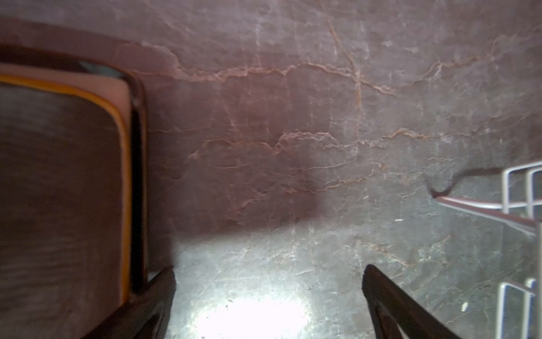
1. From where this photo was taken, how far away is the point at (x=456, y=312)? Measure in inches. Format: JSON
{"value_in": 6.0}
2. Check: the point at (x=301, y=326) nearer than 2.8 inches to camera? Format: JSON
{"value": false}
3. How far is it from the point at (x=305, y=155) over to the point at (x=443, y=15)? Measure in inches. Format: JSON
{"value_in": 5.6}
4. Is the point at (x=220, y=284) nearer than 2.2 inches to the camera or not? Format: JSON
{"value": false}
5. Which sits further from the lens, the point at (x=438, y=183) or the point at (x=190, y=209)? Format: JSON
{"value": "point at (x=438, y=183)"}
